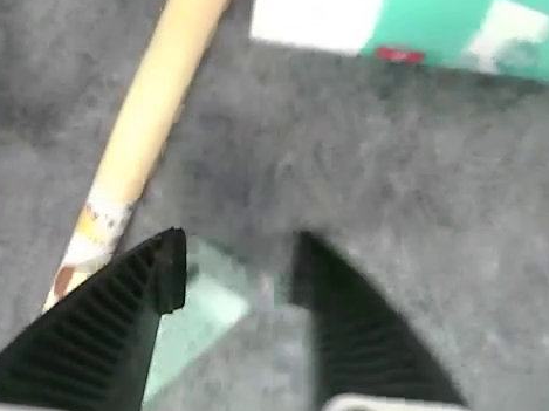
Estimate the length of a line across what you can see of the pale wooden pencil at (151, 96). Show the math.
Physical size ≈ 1.2 cm
Edge pixels: (129, 88), (179, 108)
Size in pixels = √((179 − 129)² + (108 − 88)²) = 54 px
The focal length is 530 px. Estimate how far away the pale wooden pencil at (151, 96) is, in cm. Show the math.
Depth = focal length × physical size ÷ size in pixels = 530 × 1.2 ÷ 54 = 11.8 cm
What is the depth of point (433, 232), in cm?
13.3
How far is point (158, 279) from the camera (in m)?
0.112
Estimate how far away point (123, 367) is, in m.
0.091
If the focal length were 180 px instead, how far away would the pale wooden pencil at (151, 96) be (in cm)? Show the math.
Depth = focal length × physical size ÷ size in pixels = 180 × 1.2 ÷ 54 = 4.0 cm
